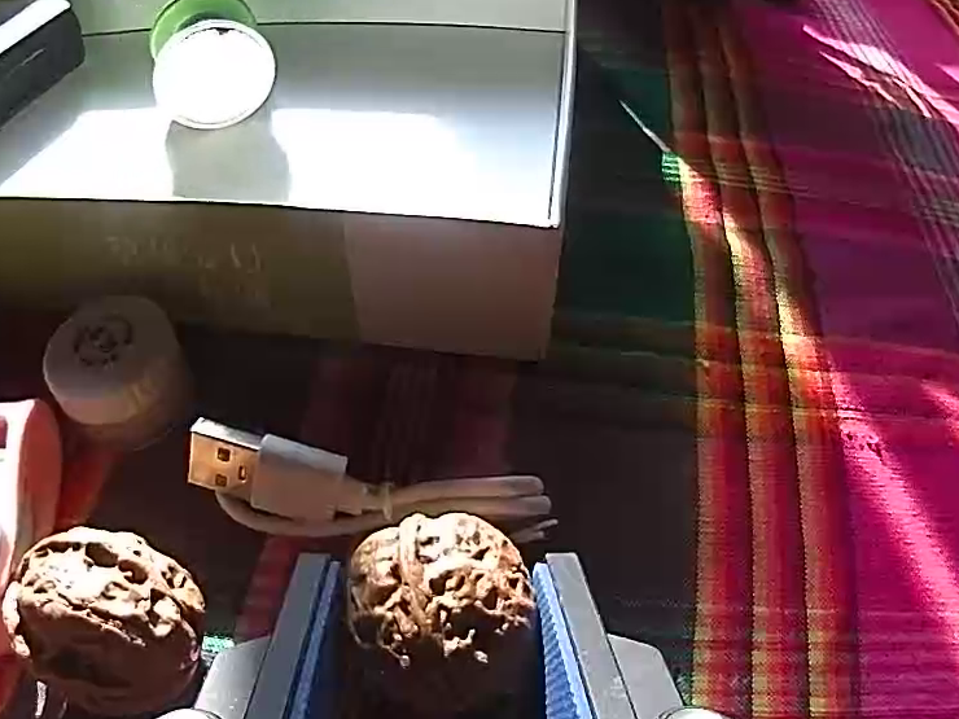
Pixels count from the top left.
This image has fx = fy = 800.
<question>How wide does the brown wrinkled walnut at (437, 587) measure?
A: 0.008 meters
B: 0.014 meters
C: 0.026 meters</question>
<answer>C</answer>
